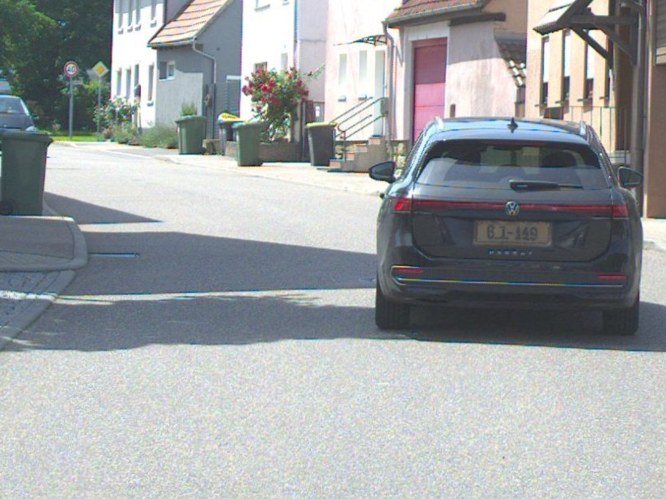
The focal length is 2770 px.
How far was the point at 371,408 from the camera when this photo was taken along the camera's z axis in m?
14.6

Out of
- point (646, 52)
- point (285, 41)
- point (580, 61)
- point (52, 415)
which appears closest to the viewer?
point (52, 415)

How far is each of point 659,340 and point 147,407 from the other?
486cm

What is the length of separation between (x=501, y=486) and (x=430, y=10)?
162 ft

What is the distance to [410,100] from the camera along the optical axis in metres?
62.5

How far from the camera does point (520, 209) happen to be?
57.2ft

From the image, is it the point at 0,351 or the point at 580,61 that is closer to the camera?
the point at 0,351

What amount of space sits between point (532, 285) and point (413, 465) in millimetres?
5494

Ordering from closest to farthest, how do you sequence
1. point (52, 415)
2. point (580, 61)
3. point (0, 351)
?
point (52, 415)
point (0, 351)
point (580, 61)

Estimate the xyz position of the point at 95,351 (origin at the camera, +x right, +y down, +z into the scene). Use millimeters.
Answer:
(-1509, 643, 17627)

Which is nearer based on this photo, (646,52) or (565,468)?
(565,468)

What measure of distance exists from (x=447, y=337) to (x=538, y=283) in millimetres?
1290

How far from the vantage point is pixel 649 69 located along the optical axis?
136 feet

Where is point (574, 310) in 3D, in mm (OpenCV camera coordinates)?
(1546, 388, 17716)

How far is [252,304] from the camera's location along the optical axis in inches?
842

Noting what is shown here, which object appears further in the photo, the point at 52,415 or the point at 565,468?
the point at 52,415

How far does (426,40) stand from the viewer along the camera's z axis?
6183 cm

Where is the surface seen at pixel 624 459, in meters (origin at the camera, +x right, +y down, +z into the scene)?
(1.30, 0.93, 12.42)

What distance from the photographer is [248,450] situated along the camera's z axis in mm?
12883

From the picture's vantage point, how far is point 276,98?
76790mm

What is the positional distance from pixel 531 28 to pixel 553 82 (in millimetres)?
4576

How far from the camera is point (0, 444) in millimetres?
13209

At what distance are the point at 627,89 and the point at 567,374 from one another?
27.3 meters
